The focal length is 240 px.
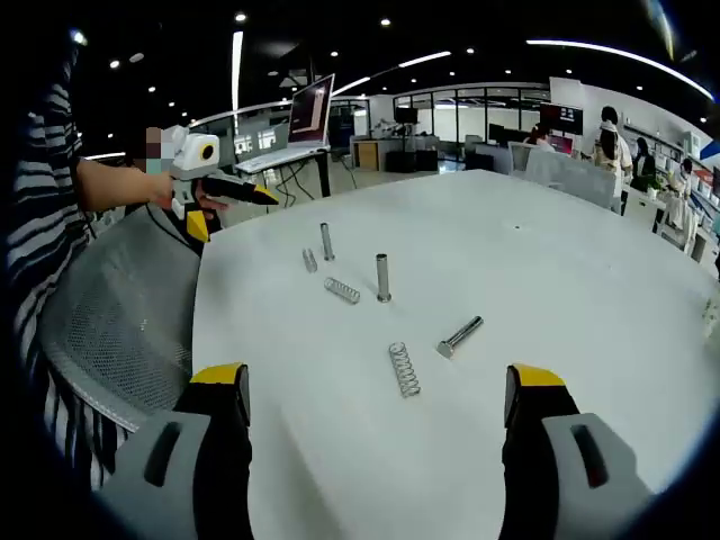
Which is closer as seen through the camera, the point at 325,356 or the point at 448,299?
the point at 325,356

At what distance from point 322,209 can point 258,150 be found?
5088 millimetres

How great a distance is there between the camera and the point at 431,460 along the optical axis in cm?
12.1

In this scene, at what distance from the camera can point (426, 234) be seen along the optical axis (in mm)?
424

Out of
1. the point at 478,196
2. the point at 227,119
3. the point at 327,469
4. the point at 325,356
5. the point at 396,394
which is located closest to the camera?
the point at 327,469

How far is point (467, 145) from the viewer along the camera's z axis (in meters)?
4.363

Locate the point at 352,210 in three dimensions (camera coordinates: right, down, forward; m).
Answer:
(-0.038, -0.136, 0.571)

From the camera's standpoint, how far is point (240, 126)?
424.2 cm

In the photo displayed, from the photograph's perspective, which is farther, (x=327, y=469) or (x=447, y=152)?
(x=447, y=152)

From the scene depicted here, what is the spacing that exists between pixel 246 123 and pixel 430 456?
610.0 cm

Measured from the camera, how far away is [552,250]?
346 mm

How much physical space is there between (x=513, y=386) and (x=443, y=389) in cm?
10.6

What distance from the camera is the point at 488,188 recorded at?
0.728 metres

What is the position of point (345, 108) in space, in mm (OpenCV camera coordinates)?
(-565, -3982, 5039)

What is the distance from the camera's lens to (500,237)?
39.6 centimetres

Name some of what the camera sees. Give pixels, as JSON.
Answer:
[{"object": "grey mesh chair", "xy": [111, 326]}]

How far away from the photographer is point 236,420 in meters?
0.062

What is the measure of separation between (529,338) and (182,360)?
40.6 cm
